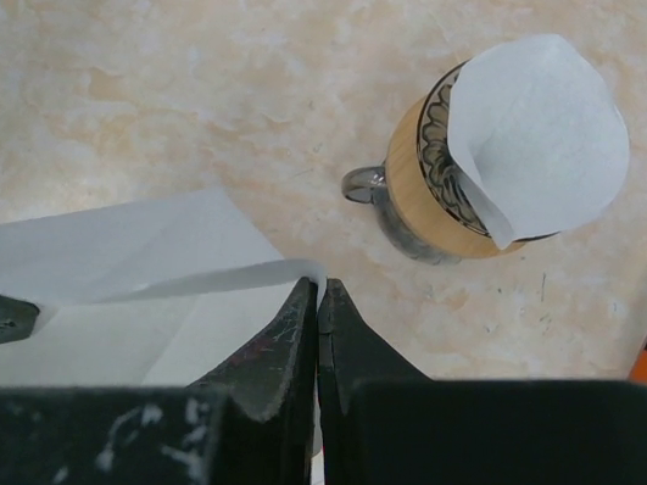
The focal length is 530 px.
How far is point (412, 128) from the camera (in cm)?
35.1
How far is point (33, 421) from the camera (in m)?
0.03
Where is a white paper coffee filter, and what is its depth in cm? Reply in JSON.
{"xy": [537, 137], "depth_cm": 32.0}
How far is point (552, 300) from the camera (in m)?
0.45
